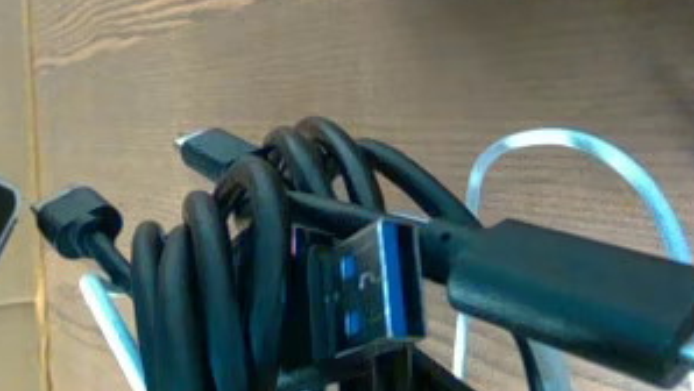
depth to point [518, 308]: 11.8 cm
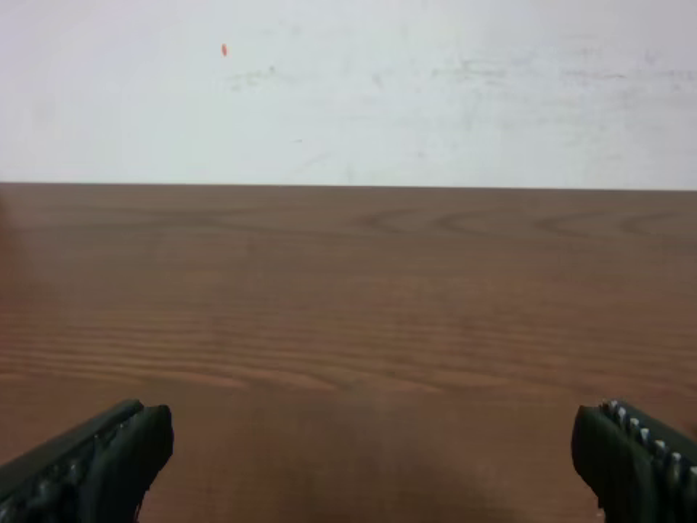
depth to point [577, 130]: 55.6 cm
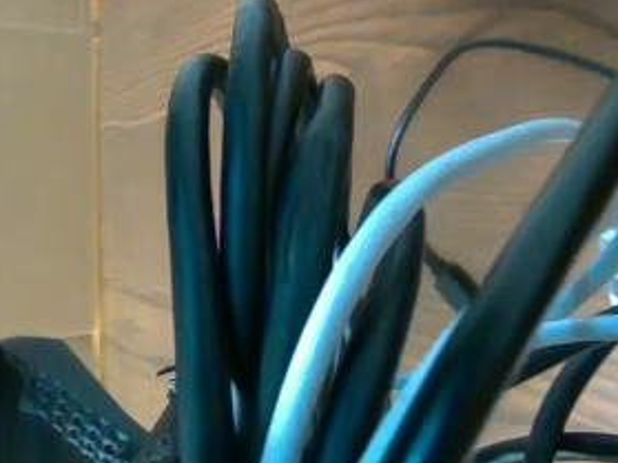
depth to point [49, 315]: 87.4 cm
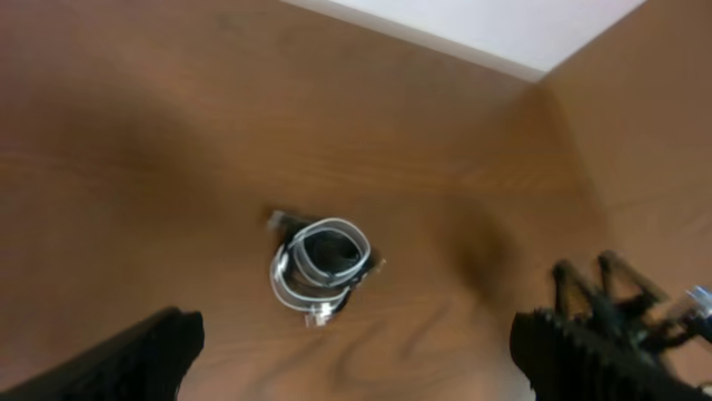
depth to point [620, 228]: 86.9 cm
